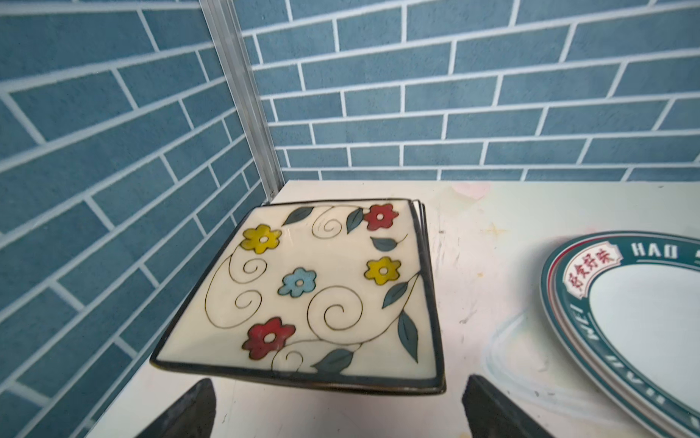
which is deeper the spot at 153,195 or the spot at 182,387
The spot at 153,195
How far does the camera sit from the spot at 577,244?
0.259 meters
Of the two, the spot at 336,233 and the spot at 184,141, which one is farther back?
The spot at 184,141
